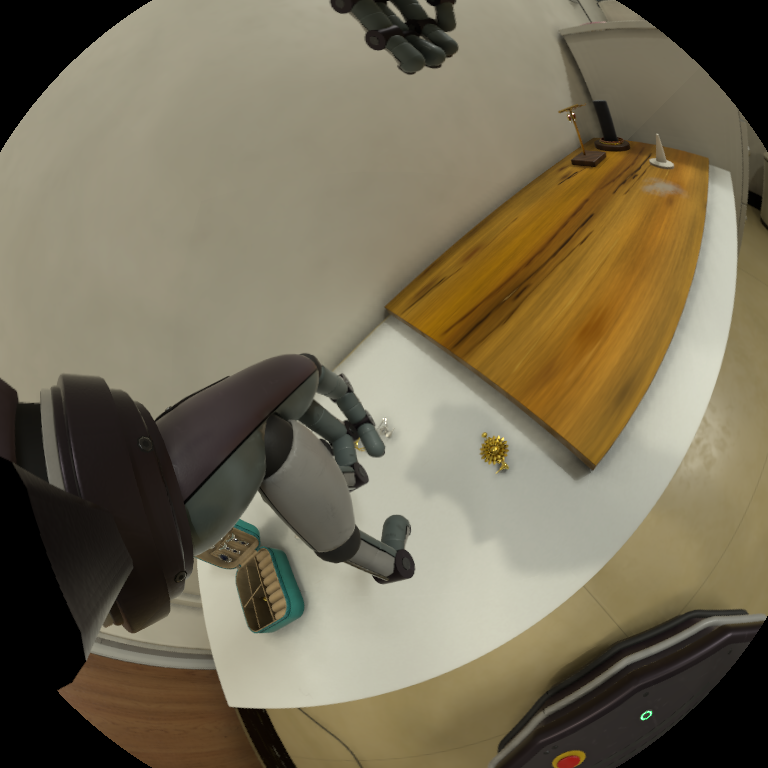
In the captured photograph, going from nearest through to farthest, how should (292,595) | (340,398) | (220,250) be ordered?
(340,398), (292,595), (220,250)

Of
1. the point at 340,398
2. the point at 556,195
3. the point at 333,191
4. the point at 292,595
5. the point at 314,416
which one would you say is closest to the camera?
the point at 314,416

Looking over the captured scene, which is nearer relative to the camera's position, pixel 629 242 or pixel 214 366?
pixel 629 242

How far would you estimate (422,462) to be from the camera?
10.08 inches

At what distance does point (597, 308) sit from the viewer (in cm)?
20.2

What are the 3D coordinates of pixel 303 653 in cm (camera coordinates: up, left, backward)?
(-30.7, 9.2, -18.8)

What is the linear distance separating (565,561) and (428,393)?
21.7 centimetres

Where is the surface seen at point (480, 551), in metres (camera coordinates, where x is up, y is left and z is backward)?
(-0.135, -0.078, -0.179)

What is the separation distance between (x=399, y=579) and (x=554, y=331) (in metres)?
0.243

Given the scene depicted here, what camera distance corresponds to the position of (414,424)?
0.286 metres

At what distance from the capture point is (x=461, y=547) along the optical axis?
0.623ft

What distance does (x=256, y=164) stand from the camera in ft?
0.735

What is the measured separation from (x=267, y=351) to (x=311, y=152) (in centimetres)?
28.3

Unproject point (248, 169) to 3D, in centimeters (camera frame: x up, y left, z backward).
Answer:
(25.8, 16.3, -22.4)

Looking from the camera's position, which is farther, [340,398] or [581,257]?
[581,257]

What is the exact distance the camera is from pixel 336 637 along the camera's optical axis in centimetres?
18.8

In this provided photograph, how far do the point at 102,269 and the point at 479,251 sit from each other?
53.0 centimetres

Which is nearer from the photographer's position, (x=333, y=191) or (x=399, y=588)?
(x=399, y=588)

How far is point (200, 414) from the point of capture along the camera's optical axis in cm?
6.0

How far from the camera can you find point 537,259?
0.279 meters

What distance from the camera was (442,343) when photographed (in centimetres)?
30.0

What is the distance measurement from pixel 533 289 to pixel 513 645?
67.9cm

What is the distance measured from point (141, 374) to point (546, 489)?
0.501 m
